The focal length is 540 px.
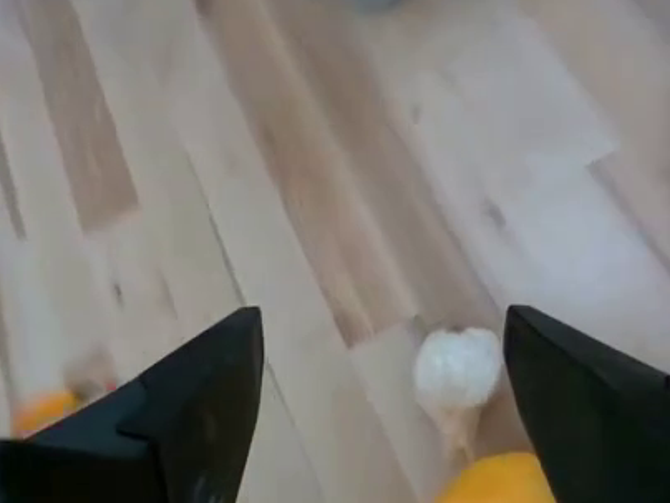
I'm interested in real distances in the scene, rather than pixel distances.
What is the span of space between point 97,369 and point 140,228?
91 mm

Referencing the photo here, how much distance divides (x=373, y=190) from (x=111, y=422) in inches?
10.01

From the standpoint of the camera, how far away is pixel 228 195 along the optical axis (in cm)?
33.3

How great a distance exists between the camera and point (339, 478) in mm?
275

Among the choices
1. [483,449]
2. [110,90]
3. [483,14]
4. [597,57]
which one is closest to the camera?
[483,449]

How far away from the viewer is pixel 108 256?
34.9cm

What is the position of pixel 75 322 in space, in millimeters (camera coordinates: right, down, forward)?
(-167, 46, 345)

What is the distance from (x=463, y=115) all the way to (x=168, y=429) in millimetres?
273

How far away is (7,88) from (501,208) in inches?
15.02

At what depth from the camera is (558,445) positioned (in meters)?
0.086

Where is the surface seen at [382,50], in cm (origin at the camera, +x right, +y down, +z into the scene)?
(2.9, -12.2, 32.4)

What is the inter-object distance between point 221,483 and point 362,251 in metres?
0.224

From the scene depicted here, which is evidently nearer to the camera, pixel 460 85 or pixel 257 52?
pixel 460 85

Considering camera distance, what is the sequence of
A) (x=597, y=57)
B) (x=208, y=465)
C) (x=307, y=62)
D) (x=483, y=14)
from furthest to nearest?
(x=307, y=62), (x=483, y=14), (x=597, y=57), (x=208, y=465)

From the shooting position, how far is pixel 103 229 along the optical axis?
35.5 centimetres

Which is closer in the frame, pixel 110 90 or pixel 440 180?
pixel 440 180

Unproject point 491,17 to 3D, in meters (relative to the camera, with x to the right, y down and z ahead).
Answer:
(0.091, -0.136, 0.309)

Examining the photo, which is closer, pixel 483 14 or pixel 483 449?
pixel 483 449

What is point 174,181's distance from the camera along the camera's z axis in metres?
0.347

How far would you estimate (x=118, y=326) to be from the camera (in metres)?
0.335

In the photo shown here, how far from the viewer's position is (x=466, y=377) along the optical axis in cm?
23.3

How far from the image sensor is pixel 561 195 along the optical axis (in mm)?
275

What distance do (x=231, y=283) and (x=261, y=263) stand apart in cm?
2.2
